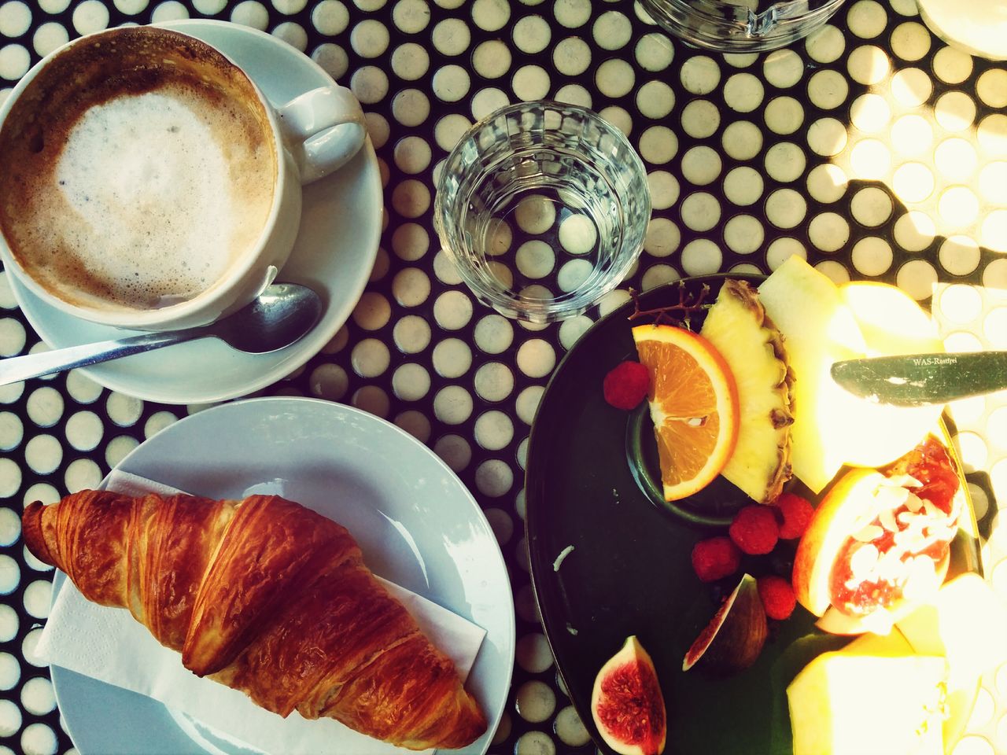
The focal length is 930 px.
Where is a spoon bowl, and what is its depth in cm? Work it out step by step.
Pixel: (270, 319)
Opposite edges: (195, 336), (321, 301)
Size in pixels = √((321 - 195)² + (336 - 301)²) = 131 px
Physical size ≈ 5.0 cm
Depth = focal length · physical size / size in pixels = 930 · 5.0 / 131 = 35.5 cm
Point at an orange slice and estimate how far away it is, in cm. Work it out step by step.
Pixel: (689, 406)
Opposite edges: (675, 327), (701, 488)
Size in pixels = √((701 - 675)² + (488 - 327)²) = 163 px
Physical size ≈ 6.4 cm
Depth = focal length · physical size / size in pixels = 930 · 6.4 / 163 = 36.5 cm
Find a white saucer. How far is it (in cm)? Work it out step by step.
Pixel: (309, 261)
Opposite edges: (164, 403), (330, 76)
Size in pixels = √((330 - 164)² + (403 - 76)²) = 367 px
Physical size ≈ 14.3 cm
Depth = focal length · physical size / size in pixels = 930 · 14.3 / 367 = 36.2 cm
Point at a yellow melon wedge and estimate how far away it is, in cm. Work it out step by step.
Pixel: (811, 366)
Opposite edges: (801, 258), (824, 485)
Size in pixels = √((824 - 801)² + (485 - 258)²) = 228 px
Physical size ≈ 9.0 cm
Depth = focal length · physical size / size in pixels = 930 · 9.0 / 228 = 36.7 cm
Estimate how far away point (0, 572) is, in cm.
40.2
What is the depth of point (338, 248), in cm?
36.5
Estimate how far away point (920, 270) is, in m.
0.40
